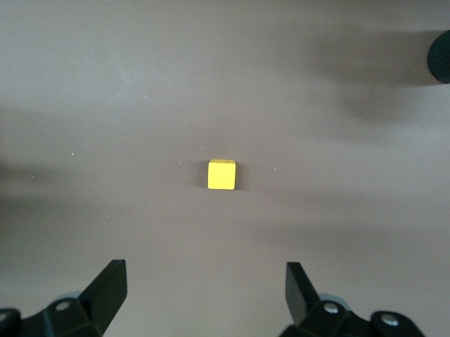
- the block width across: 2 in
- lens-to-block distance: 20 in
